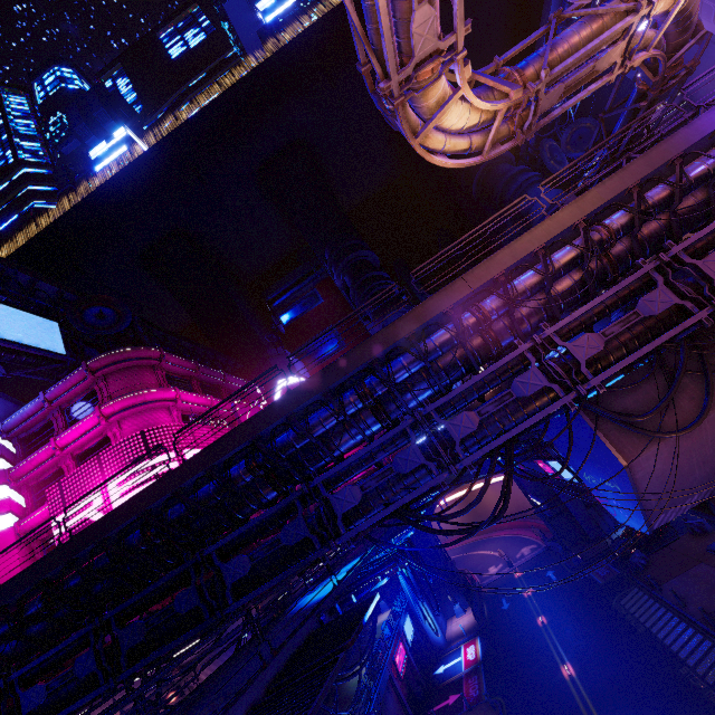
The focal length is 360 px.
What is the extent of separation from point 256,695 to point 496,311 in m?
12.3

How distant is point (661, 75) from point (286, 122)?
2045 inches

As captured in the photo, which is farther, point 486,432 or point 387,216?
point 387,216

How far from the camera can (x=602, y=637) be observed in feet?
79.0

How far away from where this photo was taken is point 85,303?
33.2 meters

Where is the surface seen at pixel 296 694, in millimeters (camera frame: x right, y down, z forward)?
(-1117, 6179, 6559)

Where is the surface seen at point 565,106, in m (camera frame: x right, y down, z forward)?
(8.72, -10.50, 14.96)

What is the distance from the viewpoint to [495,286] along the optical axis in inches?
506

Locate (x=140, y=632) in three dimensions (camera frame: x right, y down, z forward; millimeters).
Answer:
(-8329, 10556, 13703)

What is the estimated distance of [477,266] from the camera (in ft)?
39.2

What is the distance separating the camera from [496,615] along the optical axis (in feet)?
117

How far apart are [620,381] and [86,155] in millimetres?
97306

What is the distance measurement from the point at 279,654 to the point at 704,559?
31676mm

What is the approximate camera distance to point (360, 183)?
72688mm

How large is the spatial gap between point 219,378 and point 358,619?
126 feet

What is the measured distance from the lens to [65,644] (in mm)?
14305

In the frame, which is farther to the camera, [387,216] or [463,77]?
[387,216]

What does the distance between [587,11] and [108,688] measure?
101ft

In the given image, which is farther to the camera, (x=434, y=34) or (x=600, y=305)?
(x=600, y=305)

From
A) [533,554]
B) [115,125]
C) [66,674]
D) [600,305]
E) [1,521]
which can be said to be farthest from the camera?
[115,125]

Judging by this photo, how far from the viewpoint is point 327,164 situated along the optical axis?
213ft

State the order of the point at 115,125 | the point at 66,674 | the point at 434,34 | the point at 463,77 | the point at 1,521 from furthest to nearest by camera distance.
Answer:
the point at 115,125 → the point at 1,521 → the point at 66,674 → the point at 463,77 → the point at 434,34

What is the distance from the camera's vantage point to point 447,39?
32.6 ft
